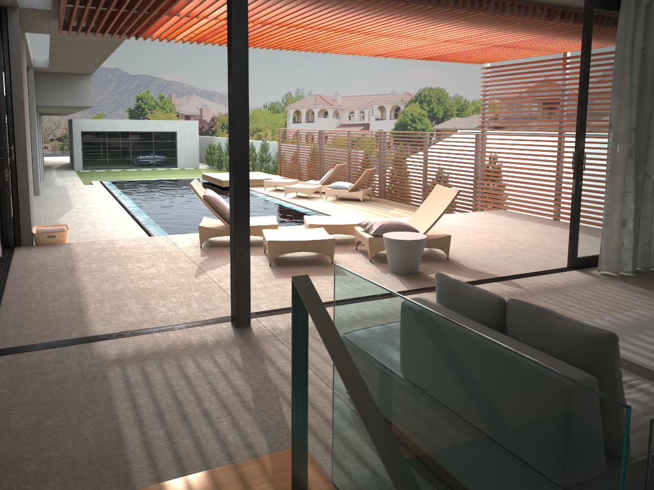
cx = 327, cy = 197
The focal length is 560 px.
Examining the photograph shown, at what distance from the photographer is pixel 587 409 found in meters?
1.25

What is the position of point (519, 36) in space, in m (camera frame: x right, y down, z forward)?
(2.60, -2.18, 7.62)

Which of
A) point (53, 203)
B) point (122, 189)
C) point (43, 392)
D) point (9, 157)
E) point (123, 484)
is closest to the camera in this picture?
point (123, 484)

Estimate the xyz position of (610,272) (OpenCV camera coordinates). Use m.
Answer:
(3.06, 0.81, 6.09)

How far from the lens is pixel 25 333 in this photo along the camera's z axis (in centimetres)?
424

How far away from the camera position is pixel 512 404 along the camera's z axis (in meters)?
1.46

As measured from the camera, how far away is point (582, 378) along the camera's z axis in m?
1.83

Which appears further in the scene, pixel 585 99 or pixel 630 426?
pixel 585 99

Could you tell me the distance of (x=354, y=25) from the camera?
6918mm

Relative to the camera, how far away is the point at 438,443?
1752 millimetres

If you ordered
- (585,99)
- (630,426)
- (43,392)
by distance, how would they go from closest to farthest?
(630,426) < (43,392) < (585,99)

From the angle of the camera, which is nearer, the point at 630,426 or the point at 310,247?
the point at 630,426

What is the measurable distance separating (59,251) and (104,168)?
86.0 ft

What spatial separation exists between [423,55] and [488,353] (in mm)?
8793

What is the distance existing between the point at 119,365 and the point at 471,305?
2.40 meters

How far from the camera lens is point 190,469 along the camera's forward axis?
2.55 m

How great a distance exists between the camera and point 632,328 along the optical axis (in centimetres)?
368

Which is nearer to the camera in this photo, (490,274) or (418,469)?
(418,469)

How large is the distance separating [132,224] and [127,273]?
4.80m

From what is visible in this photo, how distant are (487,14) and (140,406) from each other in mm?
5144

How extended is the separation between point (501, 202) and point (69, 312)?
8182 mm

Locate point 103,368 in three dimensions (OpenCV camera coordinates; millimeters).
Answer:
(-1422, 1089, 3595)

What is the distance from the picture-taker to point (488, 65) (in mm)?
10977
